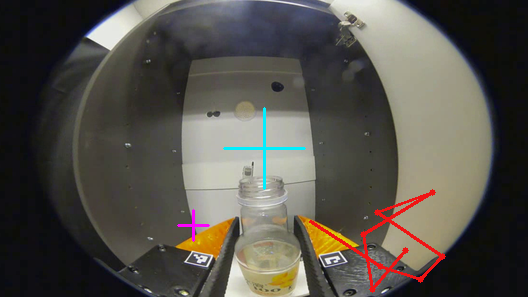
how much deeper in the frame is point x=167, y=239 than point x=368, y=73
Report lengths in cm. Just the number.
3.8
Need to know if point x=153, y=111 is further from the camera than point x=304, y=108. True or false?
false
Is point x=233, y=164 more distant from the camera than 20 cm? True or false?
true
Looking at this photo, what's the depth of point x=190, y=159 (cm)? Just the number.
34.1
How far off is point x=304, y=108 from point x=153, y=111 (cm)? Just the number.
36.5
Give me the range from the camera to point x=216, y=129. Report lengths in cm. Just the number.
36.0
